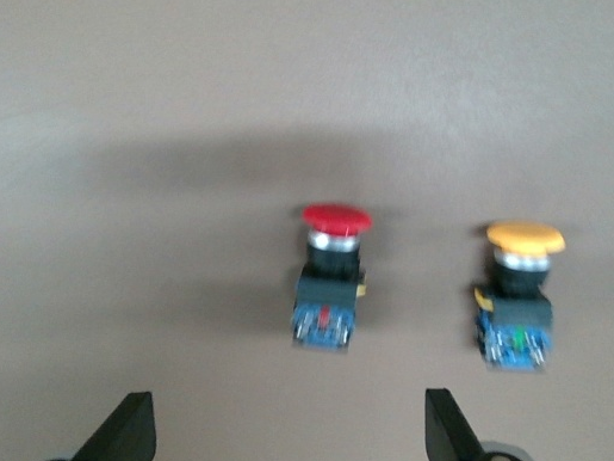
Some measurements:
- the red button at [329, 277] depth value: 25.3 cm
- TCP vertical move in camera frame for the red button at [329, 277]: up
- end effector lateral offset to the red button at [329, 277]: right by 1.7 cm
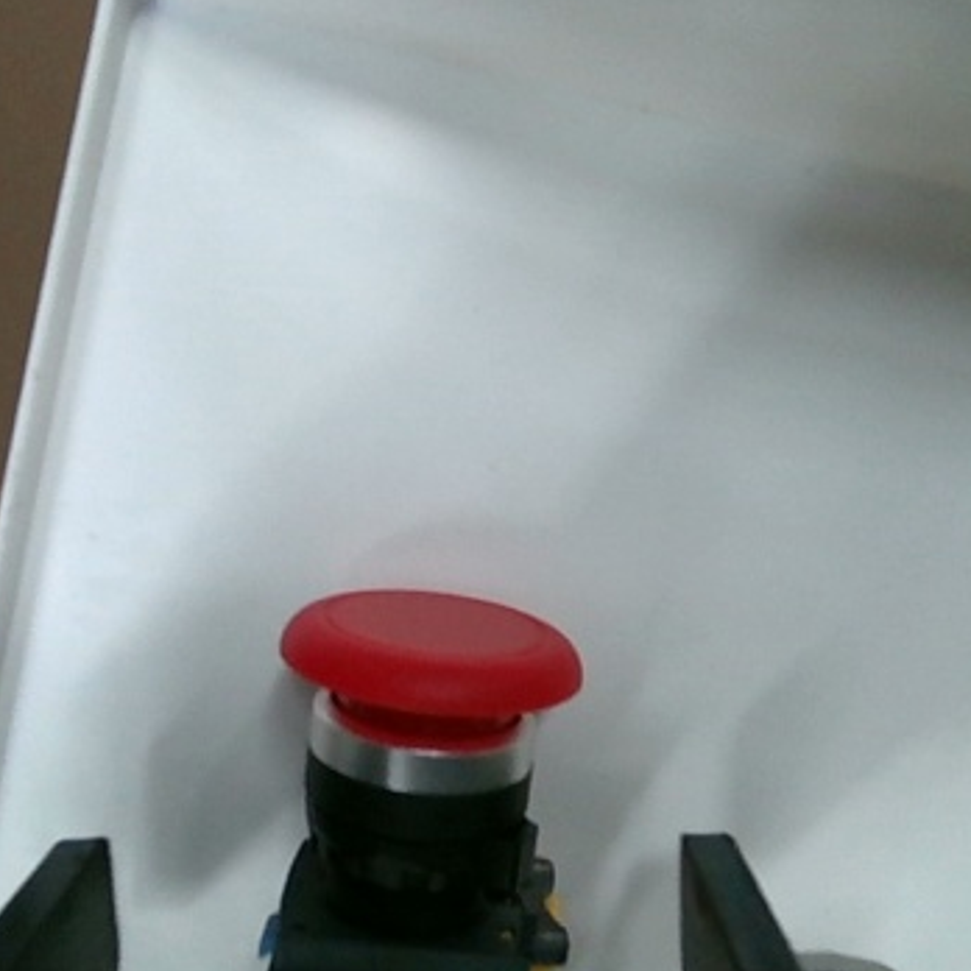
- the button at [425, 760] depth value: 13.3 cm
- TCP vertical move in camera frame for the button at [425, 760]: up
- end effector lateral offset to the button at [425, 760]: right by 0.5 cm
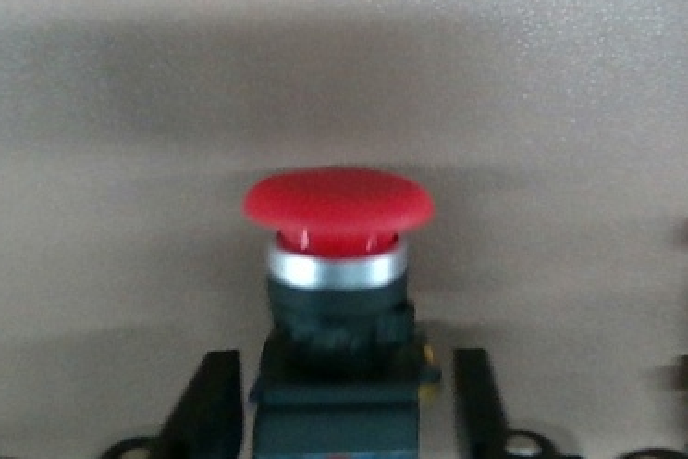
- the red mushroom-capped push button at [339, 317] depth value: 13.5 cm
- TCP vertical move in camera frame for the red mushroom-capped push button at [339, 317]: up
